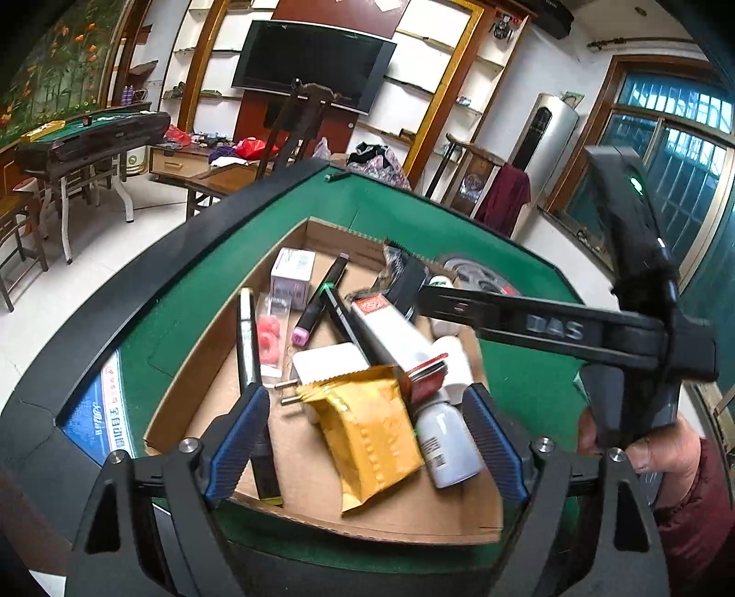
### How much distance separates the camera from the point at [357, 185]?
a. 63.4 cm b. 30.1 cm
a

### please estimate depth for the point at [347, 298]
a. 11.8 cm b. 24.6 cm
b

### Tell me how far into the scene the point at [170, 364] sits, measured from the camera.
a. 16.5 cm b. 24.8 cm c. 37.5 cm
a

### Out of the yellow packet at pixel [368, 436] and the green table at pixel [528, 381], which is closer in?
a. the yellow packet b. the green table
a

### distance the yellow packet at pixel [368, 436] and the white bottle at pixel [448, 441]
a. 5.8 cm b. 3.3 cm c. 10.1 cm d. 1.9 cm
a

